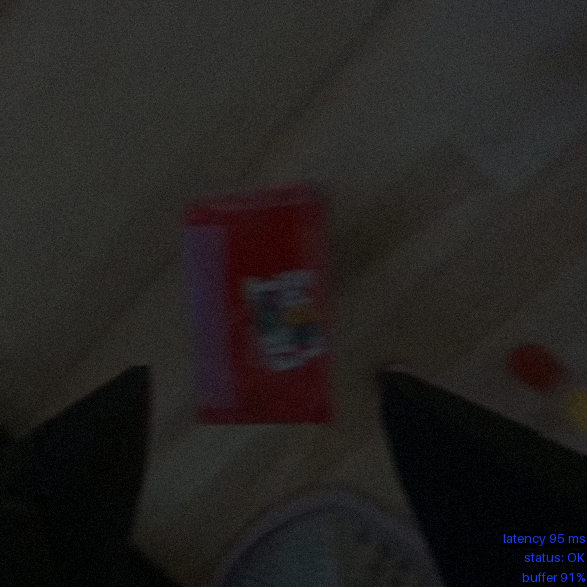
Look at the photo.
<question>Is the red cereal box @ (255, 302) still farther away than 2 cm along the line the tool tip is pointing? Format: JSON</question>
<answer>{"estimate": true}</answer>
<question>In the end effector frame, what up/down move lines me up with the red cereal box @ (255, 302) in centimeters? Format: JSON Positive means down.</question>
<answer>{"down_cm": -0.5}</answer>
